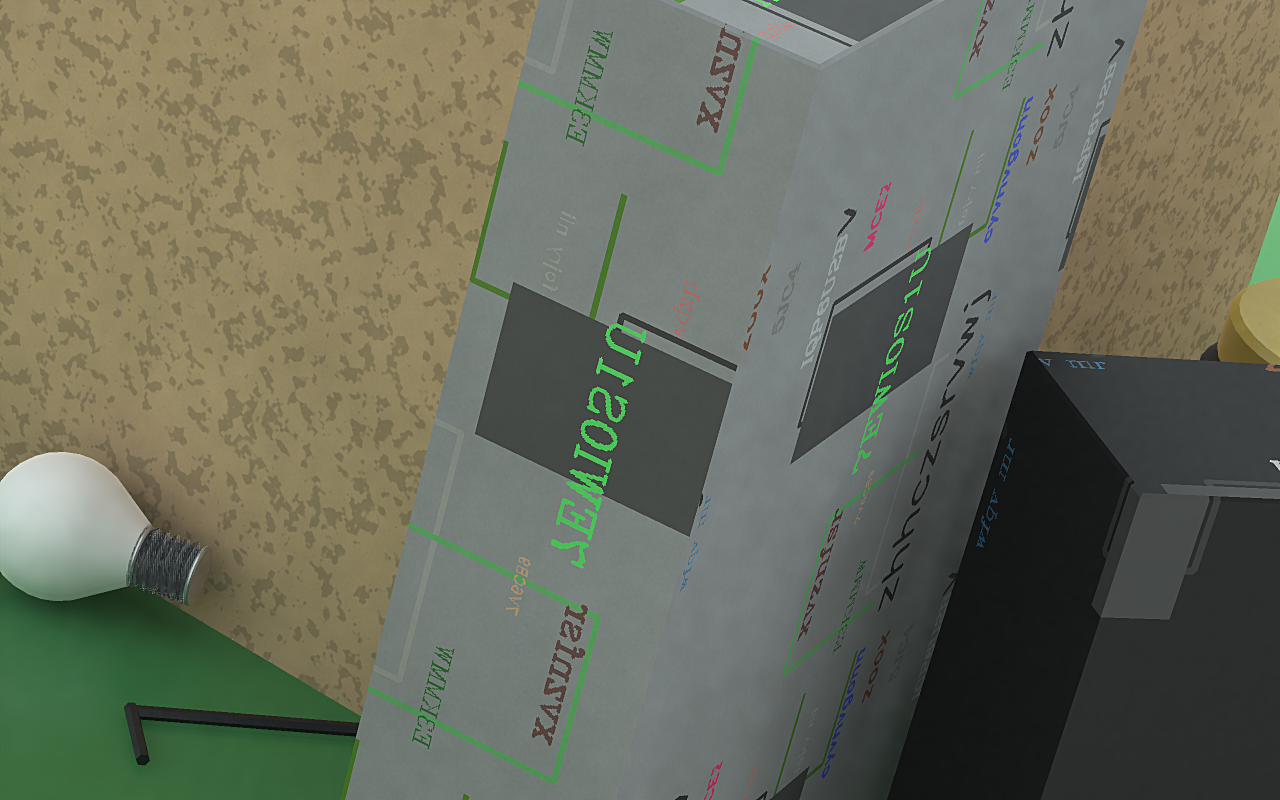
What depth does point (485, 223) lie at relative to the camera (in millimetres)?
930

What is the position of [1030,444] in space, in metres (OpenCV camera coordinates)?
(0.089, 0.010, 1.059)

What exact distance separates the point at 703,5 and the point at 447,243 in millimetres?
254

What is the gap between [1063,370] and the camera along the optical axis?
3.468ft

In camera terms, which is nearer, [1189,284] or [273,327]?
[273,327]

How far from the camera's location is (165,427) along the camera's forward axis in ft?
3.96

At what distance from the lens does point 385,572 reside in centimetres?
117.9

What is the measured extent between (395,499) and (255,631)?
6.5 centimetres

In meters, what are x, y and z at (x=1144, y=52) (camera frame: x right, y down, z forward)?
(0.143, -0.098, 1.317)

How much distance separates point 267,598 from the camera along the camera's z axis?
120.4cm

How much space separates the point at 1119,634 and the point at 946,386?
0.07m

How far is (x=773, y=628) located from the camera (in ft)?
3.30

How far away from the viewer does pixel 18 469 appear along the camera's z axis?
1.20 m

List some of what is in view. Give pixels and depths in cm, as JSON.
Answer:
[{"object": "bulb", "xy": [88, 535], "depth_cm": 118.9}]

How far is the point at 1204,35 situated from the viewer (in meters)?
1.35

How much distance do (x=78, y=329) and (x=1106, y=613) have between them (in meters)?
0.32

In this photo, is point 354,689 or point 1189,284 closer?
point 354,689

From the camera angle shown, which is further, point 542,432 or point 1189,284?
point 1189,284
